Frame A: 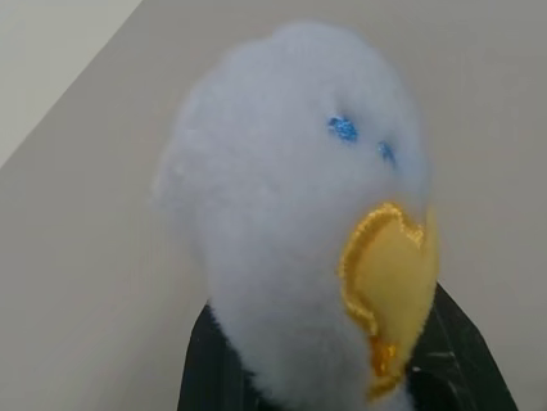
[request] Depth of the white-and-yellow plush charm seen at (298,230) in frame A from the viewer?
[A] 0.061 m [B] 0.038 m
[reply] [A] 0.061 m
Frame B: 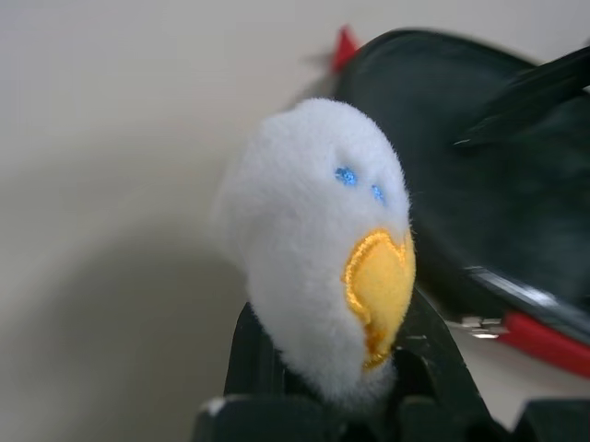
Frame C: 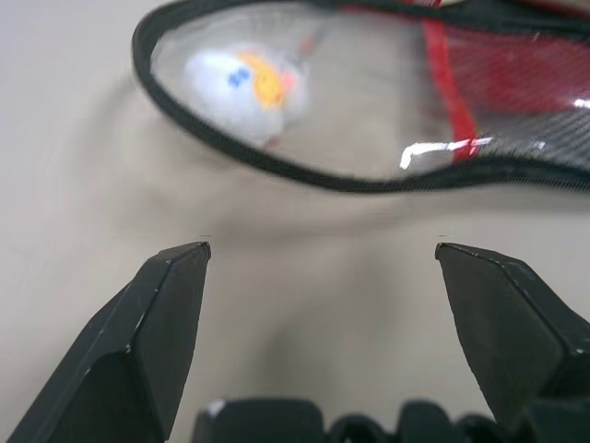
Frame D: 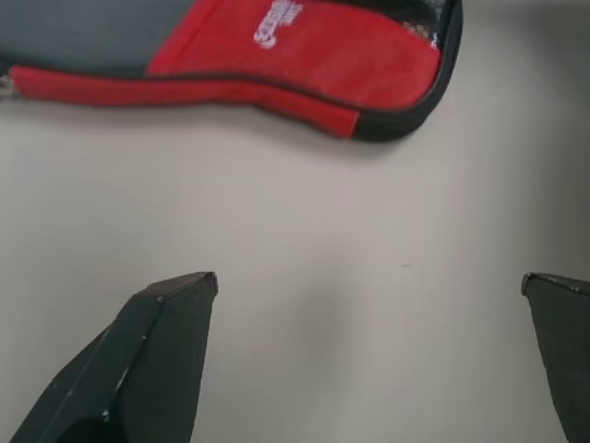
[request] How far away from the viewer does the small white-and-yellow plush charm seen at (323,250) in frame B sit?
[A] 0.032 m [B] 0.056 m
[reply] [B] 0.056 m
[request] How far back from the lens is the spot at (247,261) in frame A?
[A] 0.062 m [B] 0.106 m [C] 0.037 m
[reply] [A] 0.062 m
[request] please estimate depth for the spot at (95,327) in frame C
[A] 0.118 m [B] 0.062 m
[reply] [B] 0.062 m
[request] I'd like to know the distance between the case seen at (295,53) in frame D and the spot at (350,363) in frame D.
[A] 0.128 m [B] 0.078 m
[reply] [A] 0.128 m
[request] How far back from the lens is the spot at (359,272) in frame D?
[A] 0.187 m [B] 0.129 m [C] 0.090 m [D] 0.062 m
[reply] [A] 0.187 m
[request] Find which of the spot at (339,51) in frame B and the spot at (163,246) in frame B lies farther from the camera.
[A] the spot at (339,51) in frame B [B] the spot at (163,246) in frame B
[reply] [A] the spot at (339,51) in frame B
